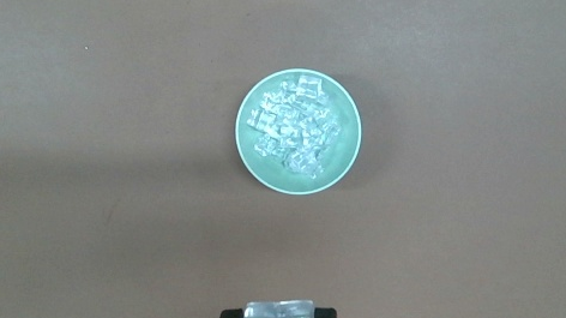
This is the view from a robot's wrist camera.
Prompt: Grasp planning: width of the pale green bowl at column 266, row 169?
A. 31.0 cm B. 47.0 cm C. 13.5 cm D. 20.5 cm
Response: C. 13.5 cm

